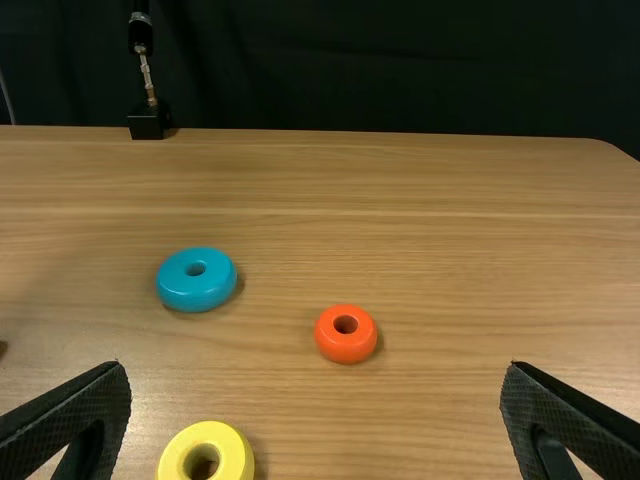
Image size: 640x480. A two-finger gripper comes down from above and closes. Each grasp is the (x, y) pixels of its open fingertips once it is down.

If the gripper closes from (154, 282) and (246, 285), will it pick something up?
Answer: Yes

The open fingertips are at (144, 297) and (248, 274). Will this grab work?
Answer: Yes

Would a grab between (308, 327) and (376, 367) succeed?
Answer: Yes

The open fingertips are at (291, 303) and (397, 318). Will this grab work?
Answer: No

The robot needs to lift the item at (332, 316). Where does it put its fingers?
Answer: [[299, 334], [389, 347]]

